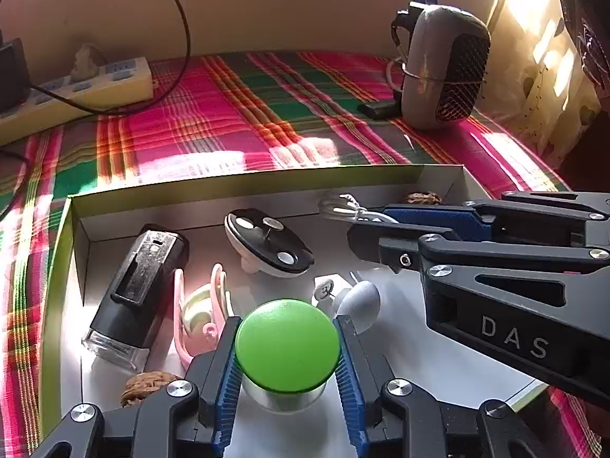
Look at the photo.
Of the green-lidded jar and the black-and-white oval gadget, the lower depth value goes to the green-lidded jar.
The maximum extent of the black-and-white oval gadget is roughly four centimetres.
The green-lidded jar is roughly three centimetres across.
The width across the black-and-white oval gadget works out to three centimetres.
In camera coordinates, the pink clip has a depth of thirteen centimetres.
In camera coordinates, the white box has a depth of fourteen centimetres.
